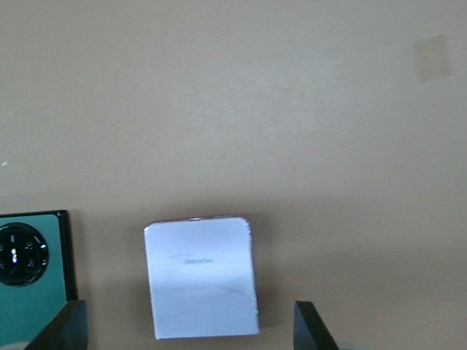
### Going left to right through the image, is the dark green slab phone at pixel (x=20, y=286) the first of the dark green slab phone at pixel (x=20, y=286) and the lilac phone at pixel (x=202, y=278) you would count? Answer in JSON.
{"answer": "yes"}

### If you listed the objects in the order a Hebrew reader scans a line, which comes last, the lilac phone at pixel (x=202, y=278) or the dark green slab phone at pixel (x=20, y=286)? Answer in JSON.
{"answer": "the dark green slab phone"}

